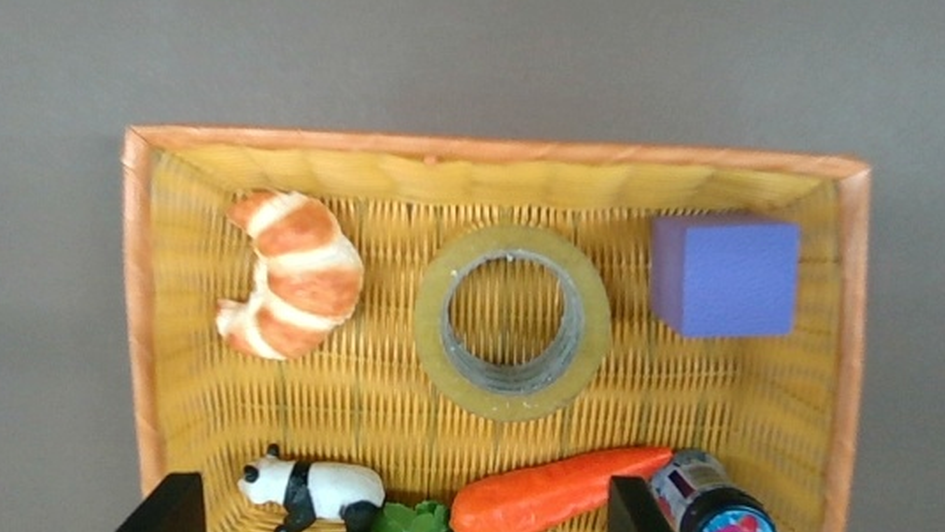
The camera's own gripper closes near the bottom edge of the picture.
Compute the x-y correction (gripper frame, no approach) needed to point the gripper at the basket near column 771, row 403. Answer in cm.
right 20.9 cm, down 5.1 cm
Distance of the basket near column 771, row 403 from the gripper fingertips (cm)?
roughly 33.2 cm
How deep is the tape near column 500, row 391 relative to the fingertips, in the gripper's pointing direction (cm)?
roughly 22.4 cm
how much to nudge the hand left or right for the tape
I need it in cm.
right 3.9 cm
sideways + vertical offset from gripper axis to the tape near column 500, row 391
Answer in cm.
right 3.9 cm, down 3.4 cm
